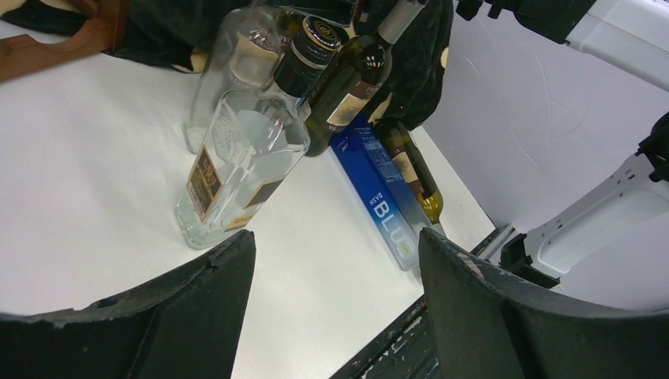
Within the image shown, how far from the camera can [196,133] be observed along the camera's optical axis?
469mm

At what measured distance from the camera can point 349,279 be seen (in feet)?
1.587

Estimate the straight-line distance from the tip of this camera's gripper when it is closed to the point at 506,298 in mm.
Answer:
85

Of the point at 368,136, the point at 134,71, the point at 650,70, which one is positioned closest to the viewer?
the point at 650,70

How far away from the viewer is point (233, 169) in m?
0.278

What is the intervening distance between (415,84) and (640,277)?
624mm

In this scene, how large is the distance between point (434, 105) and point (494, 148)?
24.0 centimetres

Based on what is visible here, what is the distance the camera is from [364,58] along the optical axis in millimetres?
449

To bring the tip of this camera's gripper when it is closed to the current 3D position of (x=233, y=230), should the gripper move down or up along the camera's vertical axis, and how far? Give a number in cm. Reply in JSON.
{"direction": "down", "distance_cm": 2.6}

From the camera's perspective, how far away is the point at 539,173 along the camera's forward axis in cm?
78.1

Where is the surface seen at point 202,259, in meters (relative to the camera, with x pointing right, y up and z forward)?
(-0.042, -0.021, 0.103)

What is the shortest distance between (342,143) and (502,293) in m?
0.530

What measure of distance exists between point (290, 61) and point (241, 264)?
154mm

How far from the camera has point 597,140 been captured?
698 mm

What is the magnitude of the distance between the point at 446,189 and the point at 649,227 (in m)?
0.401

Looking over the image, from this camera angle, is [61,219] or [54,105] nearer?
[61,219]

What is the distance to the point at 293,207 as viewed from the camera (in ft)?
1.629

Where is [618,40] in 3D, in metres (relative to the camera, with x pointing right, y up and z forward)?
(0.242, 0.131, 0.294)

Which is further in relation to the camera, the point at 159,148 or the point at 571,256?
the point at 571,256

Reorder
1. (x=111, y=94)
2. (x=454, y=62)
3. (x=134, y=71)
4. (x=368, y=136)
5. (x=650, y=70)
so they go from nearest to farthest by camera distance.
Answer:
1. (x=650, y=70)
2. (x=111, y=94)
3. (x=134, y=71)
4. (x=368, y=136)
5. (x=454, y=62)

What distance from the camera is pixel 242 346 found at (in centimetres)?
36.0

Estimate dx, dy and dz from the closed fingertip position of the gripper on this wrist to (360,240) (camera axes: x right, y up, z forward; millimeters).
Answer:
(35, -59, 388)

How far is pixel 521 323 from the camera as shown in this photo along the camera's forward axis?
0.210ft

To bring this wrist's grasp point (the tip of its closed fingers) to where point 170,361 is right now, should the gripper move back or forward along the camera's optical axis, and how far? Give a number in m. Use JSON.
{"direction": "back", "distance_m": 0.077}

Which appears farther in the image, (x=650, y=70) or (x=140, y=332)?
(x=650, y=70)

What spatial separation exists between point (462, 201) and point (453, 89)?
0.958 ft

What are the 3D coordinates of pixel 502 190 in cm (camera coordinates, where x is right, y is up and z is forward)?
(40.3, 0.1, 84.4)
